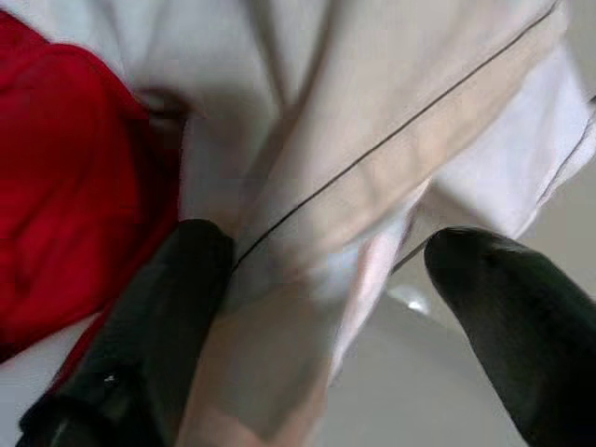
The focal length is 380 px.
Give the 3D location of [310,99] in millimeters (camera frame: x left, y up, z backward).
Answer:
(-3, 28, -87)

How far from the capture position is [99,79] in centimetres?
12.7

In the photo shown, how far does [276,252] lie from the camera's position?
9.2 cm

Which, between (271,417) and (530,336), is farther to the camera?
(271,417)

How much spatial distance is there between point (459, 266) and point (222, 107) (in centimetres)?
7.3

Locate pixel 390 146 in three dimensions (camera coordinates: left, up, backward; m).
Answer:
(-0.023, 0.018, -0.094)

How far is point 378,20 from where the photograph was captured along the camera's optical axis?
84mm

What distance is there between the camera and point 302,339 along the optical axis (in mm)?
97

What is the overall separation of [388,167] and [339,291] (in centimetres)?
3.5

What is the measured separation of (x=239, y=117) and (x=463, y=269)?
6.8 cm

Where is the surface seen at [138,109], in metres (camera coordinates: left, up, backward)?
(0.056, 0.038, -0.131)

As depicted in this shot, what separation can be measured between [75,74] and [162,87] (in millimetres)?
38

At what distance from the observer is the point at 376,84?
0.09 metres

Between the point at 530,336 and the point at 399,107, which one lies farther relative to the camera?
the point at 399,107

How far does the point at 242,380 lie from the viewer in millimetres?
91

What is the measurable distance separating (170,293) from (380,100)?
6.5 cm

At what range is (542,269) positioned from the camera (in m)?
0.07

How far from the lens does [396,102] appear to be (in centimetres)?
9.4

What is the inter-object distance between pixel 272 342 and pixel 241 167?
0.153ft

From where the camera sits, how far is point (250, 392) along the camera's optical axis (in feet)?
0.30
